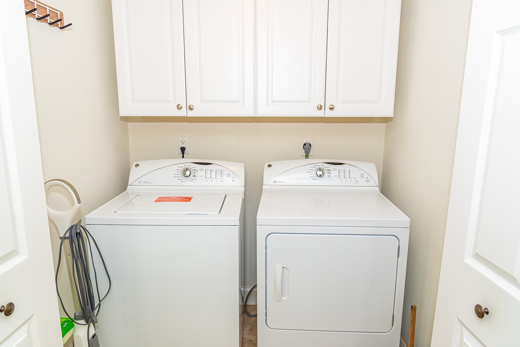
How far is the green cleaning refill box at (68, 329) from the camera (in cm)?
126.6
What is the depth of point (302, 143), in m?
2.068
